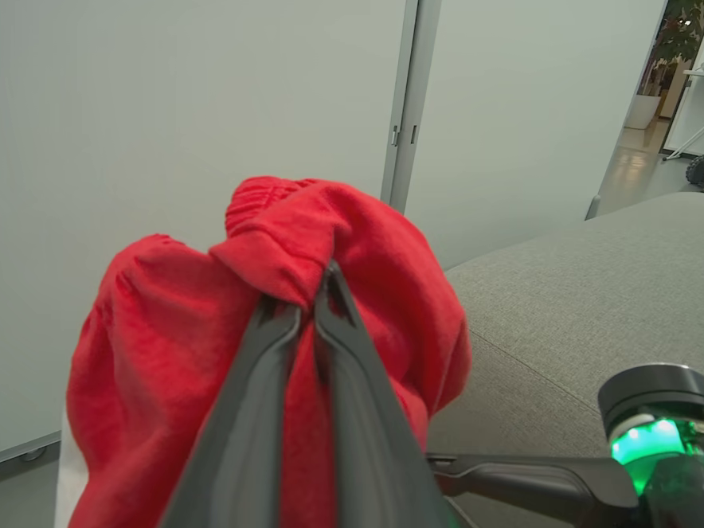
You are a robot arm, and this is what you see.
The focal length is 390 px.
Less than 3 m from the camera: is that where the surface at (618, 82) is? yep
Tell me how far into the scene the surface at (545, 102) sits, measured from the camera. (Unit: m) Round it. Digits only. 0.99
Distance from camera to the surface at (632, 15): does it exceed 0.4 m? yep
Find the distance between the surface at (347, 156) and the camera. (Unit: m) Round it. Digits only. 0.68
Roughly how far is the surface at (545, 102) from the surface at (632, 15) in the actual scene, in m? Round it. Digits only. 0.40
